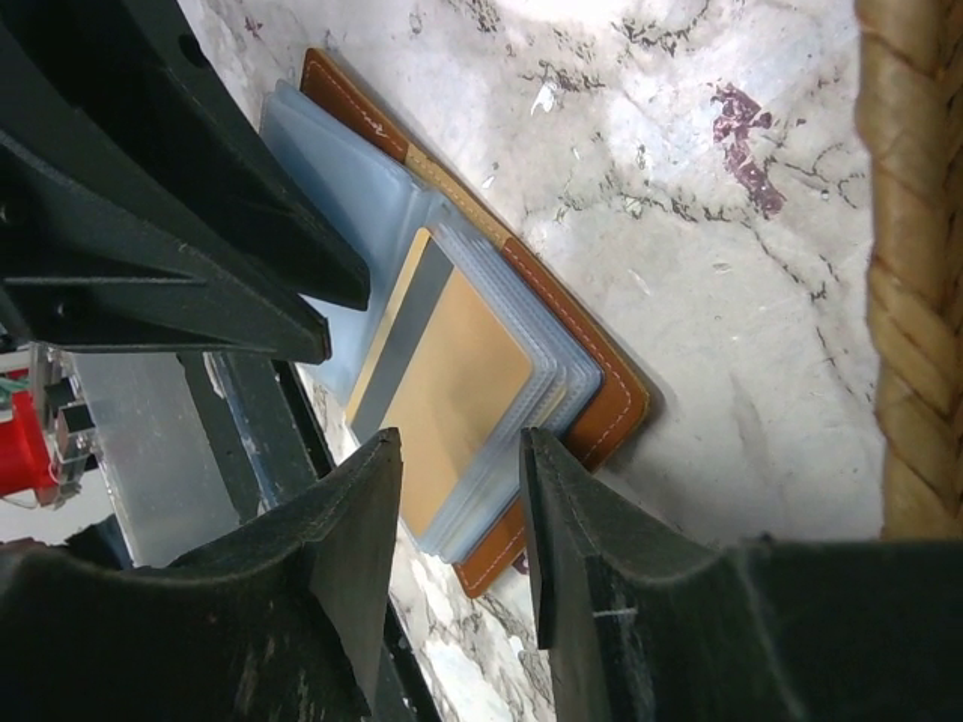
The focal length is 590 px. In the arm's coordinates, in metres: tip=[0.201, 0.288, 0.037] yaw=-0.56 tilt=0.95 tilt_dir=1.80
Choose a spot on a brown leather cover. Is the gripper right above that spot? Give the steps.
Brown leather cover: at (617, 409)
Where the gripper would land: (490, 432)
Offset right in the image ≈ 0.034 m
Offset up in the image ≈ 0.013 m
Image right, in the arm's axes = (cos(yaw), sin(yaw)) = (cos(-0.56), sin(-0.56)) = (0.847, -0.531)
Image up, in the arm's axes = (-sin(yaw), cos(yaw)) = (0.531, 0.847)
Move = offset right × image right + offset up × image up = 0.034 × (0.847, -0.531) + 0.013 × (0.531, 0.847) = (0.036, -0.007) m
New position = tip + move = (0.201, 0.288) + (0.036, -0.007) = (0.237, 0.281) m
Length of the move = √(0.036² + (-0.007)²) = 0.037 m
Lined up (within 0.02 m)? 0.037 ≥ 0.02, so no
